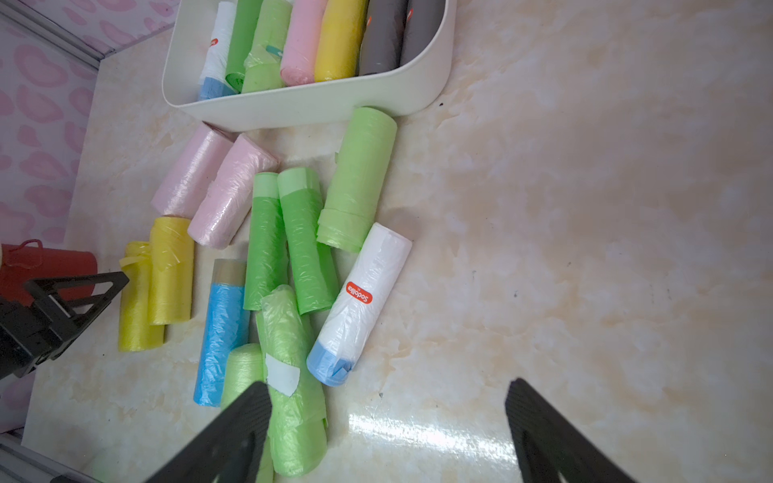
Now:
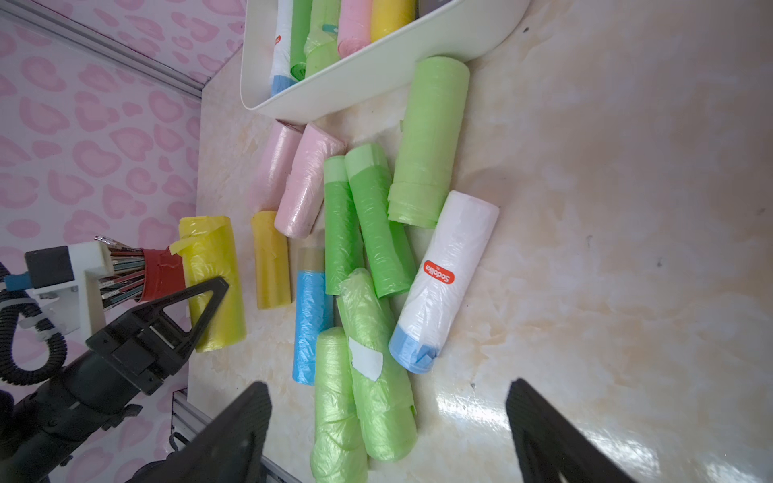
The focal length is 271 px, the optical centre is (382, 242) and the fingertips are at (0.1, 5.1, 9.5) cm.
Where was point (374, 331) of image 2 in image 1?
[293, 347]
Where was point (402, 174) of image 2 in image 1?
[333, 202]
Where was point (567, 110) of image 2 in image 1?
[465, 173]
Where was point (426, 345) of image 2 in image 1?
[342, 359]
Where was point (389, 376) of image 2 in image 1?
[305, 390]
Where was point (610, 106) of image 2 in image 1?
[492, 176]
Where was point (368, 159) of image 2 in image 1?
[301, 182]
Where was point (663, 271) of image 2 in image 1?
[517, 300]
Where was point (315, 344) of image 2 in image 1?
[225, 362]
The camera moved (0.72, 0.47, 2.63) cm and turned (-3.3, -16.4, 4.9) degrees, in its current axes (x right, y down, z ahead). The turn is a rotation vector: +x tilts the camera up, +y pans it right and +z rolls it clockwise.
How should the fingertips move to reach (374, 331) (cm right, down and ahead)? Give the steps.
Same point in image 1: (293, 347)
Lens distortion: small
Corrected for the turn = (293, 347) rotated by (3.3, 16.4, -4.9) degrees = (382, 329)
Shift in x = 382 - 374 = 8 px, too small to triangulate
Depth by eye ≈ 25.3 cm
Right of the camera ≈ -0.8 cm
Down from the camera ≈ 7.7 cm
Offset = (right, down, depth) - fingertips = (-0.8, 7.7, 25.3) - (0.1, 5.1, 9.5) = (-0.9, 2.6, 15.8) cm
Between the fingers? no
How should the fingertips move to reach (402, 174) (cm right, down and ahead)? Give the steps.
Same point in image 1: (333, 202)
Lens distortion: small, but non-square pixels can throw off triangulation
Depth by eye ≈ 24.0 cm
Right of the camera ≈ 1.7 cm
Down from the camera ≈ -5.6 cm
Offset = (right, down, depth) - fingertips = (1.7, -5.6, 24.0) - (0.1, 5.1, 9.5) = (1.6, -10.7, 14.5) cm
Between the fingers? no
